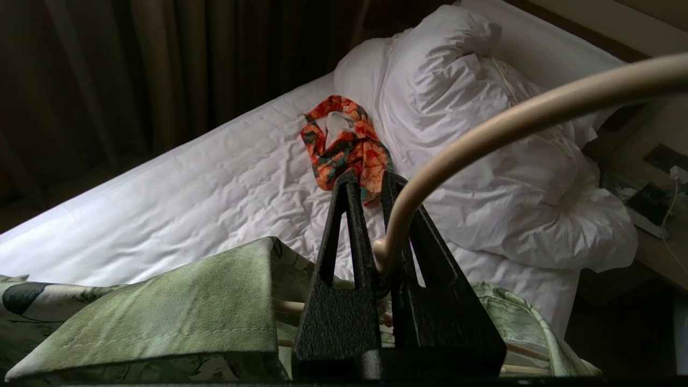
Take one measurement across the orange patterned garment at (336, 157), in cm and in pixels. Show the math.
True span ≈ 22.6 cm
Endpoints: (313, 170), (376, 136)
Apparent span = √((376 − 313)² + (170 − 136)²) = 72 px
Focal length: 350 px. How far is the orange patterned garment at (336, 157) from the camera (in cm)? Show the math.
Depth = focal length × true span ÷ apparent span = 350 × 22.6 ÷ 72 = 109.9 cm
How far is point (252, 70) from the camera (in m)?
1.872
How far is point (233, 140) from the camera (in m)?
1.086
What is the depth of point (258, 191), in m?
0.982
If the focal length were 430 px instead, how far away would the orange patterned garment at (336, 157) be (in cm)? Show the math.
Depth = focal length × true span ÷ apparent span = 430 × 22.6 ÷ 72 = 135.0 cm
